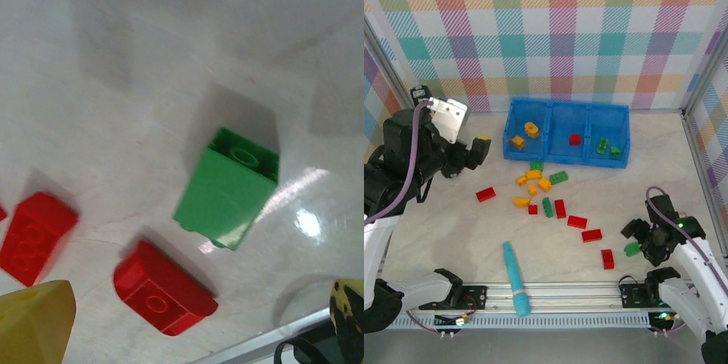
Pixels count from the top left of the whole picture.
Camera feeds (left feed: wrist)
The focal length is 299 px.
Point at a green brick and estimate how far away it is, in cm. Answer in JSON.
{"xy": [227, 189], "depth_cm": 12.0}
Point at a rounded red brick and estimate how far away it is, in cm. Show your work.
Pixel: (162, 292)
Opposite edges: (123, 260), (197, 322)
Size in the image = √((197 - 123)² + (322 - 260)²) = 97 px
Physical size ≈ 5.8 cm
Depth = focal length × physical size / size in the image = 299 × 5.8 / 97 = 17.9 cm
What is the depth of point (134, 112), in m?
0.150
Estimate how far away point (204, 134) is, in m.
0.145
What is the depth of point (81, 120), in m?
0.160
